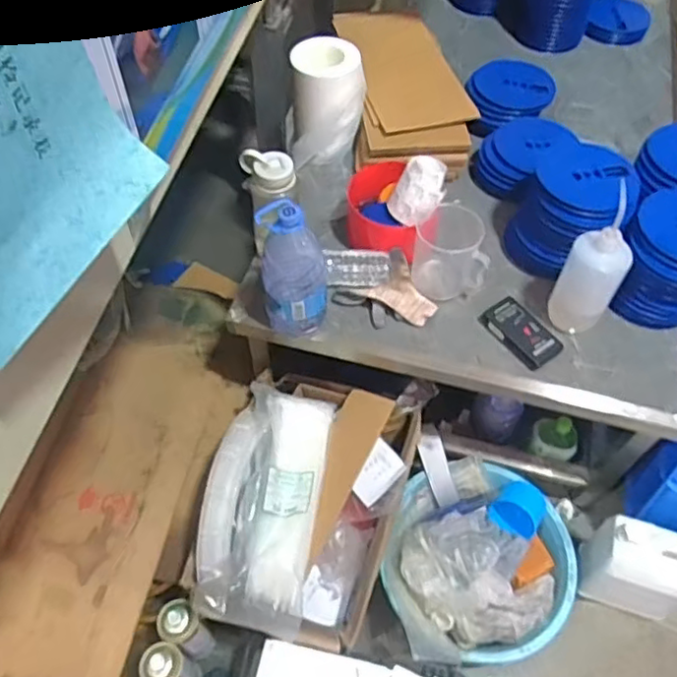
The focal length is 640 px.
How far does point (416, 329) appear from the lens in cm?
107.0

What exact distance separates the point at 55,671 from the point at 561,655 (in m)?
0.87

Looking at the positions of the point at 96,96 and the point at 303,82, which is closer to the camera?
the point at 96,96

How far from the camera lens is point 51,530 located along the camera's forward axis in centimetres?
109.6

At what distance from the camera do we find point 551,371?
3.338ft

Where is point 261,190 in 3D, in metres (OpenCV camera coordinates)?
(-0.127, -0.243, 1.044)

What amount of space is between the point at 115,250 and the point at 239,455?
19.36 inches

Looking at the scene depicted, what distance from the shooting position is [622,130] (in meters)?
1.38

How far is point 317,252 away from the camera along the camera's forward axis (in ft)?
3.17

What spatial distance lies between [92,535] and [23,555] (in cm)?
11.4

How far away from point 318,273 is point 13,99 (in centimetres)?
62.2

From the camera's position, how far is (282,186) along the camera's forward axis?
103.1 centimetres

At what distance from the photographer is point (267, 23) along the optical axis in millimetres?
1377

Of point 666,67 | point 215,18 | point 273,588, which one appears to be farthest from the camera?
point 666,67

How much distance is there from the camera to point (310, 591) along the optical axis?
1057mm

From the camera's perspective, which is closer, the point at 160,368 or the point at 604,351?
the point at 604,351

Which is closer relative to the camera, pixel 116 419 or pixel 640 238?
pixel 640 238

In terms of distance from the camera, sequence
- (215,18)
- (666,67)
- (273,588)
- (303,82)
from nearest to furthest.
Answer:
1. (215,18)
2. (273,588)
3. (303,82)
4. (666,67)

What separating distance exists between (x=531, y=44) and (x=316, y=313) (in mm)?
989

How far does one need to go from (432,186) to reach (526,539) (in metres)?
0.66

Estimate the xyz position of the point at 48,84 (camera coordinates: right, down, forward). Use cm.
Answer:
(-18.8, -16.5, 41.3)

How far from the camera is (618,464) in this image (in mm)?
1243

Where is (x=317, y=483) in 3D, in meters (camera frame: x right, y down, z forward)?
(-0.036, 0.245, 1.073)
